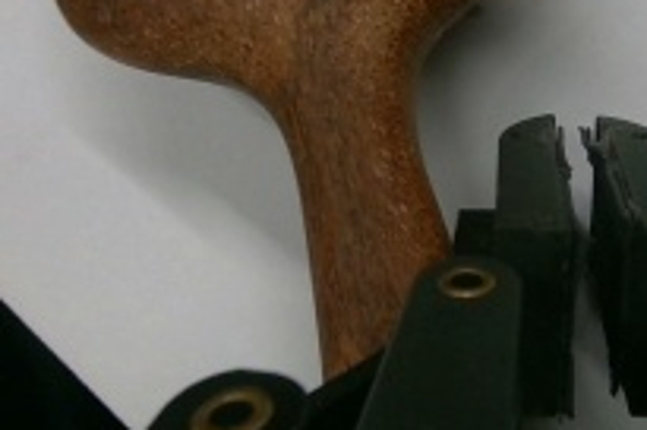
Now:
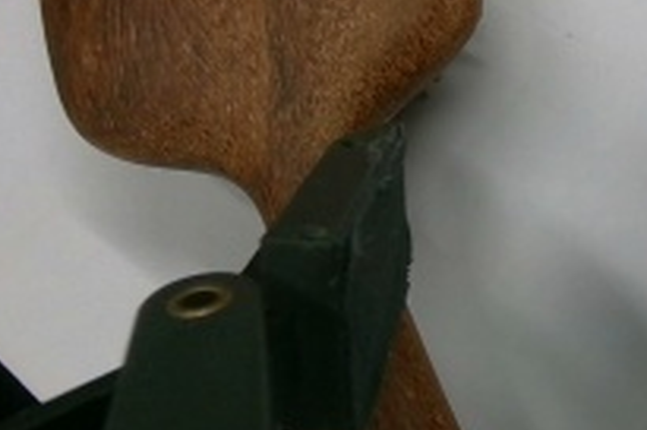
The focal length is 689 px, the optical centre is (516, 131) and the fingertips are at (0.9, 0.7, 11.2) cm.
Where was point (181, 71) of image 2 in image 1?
out of view
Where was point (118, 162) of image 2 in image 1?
[116, 65]
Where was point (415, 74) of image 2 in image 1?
out of view
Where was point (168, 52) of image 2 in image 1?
out of view
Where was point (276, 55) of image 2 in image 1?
out of view
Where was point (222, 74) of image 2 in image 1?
out of view
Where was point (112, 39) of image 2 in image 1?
out of view
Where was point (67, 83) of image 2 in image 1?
out of view
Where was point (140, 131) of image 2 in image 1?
[142, 29]
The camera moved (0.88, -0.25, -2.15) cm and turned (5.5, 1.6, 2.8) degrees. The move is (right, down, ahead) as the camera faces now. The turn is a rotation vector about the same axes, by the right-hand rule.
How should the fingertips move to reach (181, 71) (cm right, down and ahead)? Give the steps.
In image 1: out of view, so can't triangulate
Depth by eye ≈ 11.9 cm
Right of the camera = (x − centre x) × depth ÷ focal length = (181 − 516) × 11.9 ÷ 689 = -5.8 cm
Down from the camera = (y − centre y) × depth ÷ focal length = (71 − 131) × 11.9 ÷ 689 = -1.0 cm
From the fingertips = (right, down, depth) − fingertips = (-5.8, -1.0, 11.9) − (0.9, 0.7, 11.2) = (-6.7, -1.7, 0.7) cm
Would closing now pinch that exact spot? no
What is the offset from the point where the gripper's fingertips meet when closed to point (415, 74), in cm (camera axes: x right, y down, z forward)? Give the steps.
In image 1: out of view, so can't triangulate
Depth by eye ≈ 12.4 cm
Right of the camera = (x − centre x) × depth ÷ focal length = (415 − 516) × 12.4 ÷ 689 = -1.8 cm
Down from the camera = (y − centre y) × depth ÷ focal length = (74 − 131) × 12.4 ÷ 689 = -1.0 cm
From the fingertips = (right, down, depth) − fingertips = (-1.8, -1.0, 12.4) − (0.9, 0.7, 11.2) = (-2.7, -1.7, 1.2) cm
Would closing now pinch that exact spot? no
